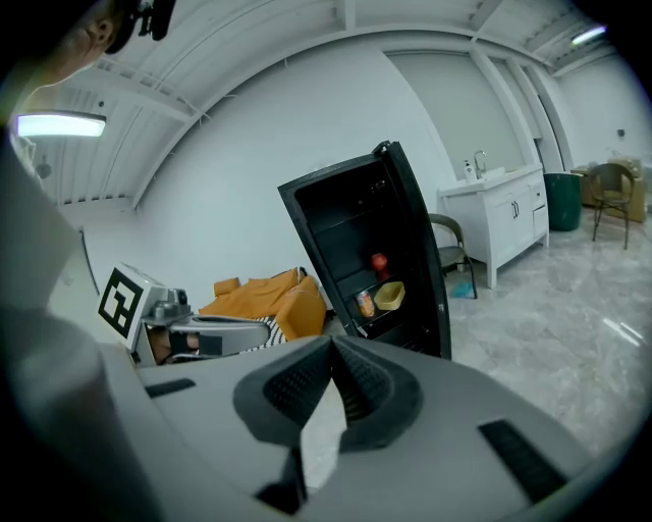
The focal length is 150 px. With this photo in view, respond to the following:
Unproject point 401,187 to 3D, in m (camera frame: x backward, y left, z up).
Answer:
(-0.435, -0.234, 0.234)

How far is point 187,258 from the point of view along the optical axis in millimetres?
1536

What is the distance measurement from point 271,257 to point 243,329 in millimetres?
1423

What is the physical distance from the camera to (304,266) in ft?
4.832

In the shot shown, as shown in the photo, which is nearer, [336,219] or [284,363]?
[284,363]

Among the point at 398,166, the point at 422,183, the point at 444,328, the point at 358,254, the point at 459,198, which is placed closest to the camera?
the point at 398,166

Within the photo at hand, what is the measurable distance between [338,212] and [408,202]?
352mm

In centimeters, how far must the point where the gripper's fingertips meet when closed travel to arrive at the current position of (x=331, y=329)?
143.6

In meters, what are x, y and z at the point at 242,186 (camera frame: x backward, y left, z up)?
(-1.311, 0.835, 0.732)

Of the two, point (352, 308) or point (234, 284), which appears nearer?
point (352, 308)

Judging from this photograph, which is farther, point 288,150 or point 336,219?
point 288,150

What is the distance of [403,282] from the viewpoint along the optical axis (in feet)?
2.217

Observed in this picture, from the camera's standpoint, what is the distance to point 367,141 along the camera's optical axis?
3.533 ft

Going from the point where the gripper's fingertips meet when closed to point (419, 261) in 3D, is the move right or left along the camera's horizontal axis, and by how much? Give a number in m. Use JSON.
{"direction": "right", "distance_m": 0.338}

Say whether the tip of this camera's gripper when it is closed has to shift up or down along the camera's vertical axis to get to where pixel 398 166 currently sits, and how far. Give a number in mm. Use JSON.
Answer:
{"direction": "up", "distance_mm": 341}

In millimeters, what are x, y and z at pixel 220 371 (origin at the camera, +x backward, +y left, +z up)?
(-49, 46, -47)

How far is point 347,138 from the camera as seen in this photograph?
42.88 inches

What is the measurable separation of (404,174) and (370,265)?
1.610ft

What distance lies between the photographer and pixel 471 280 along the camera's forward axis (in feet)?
3.431

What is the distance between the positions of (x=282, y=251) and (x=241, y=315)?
77.8 cm

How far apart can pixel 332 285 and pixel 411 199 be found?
0.368 m

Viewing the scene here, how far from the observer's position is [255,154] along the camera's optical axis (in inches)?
48.25

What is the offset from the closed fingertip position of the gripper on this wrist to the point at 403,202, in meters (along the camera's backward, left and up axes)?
(-0.354, -0.257, 0.245)

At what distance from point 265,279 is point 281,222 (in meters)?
0.566

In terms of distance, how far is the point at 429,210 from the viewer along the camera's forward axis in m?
1.154

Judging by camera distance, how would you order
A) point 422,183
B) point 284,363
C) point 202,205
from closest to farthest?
1. point 284,363
2. point 422,183
3. point 202,205

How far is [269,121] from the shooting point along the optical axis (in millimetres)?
1131
